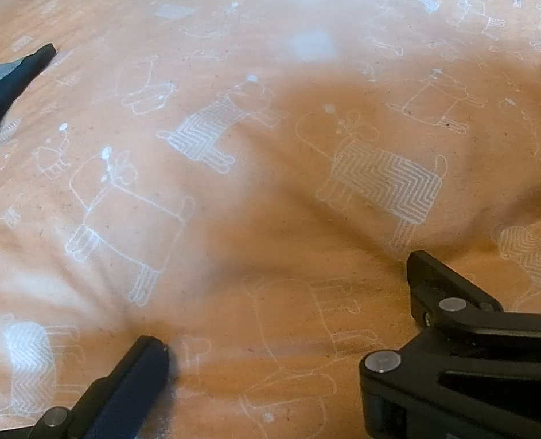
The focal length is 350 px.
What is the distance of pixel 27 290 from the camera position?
13.1 cm

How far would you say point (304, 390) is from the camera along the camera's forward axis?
0.105 metres

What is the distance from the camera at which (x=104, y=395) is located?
3.27 inches

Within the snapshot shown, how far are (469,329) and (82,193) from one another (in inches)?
6.15

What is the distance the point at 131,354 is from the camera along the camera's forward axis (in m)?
0.102

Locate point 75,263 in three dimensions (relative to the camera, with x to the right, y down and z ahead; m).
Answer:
(-0.082, 0.017, 0.132)

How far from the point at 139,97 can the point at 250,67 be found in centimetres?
6.0

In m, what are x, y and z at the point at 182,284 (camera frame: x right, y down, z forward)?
(-0.033, 0.023, 0.127)

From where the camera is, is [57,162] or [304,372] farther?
[57,162]

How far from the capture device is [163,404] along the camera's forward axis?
107 mm

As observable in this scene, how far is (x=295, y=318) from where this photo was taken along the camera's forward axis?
0.384 feet

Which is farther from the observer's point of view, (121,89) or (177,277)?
(121,89)

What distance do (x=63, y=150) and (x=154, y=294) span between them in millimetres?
97

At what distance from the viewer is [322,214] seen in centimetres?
13.1

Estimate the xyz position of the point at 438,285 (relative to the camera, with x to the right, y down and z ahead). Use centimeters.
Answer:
(5.2, 2.0, 10.1)

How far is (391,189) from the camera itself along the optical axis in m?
0.132

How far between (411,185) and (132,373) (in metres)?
0.120

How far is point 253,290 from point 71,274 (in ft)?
0.256

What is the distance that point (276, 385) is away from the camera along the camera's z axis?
10.7 centimetres

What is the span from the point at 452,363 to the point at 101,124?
18.0 centimetres

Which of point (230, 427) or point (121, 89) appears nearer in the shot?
point (230, 427)
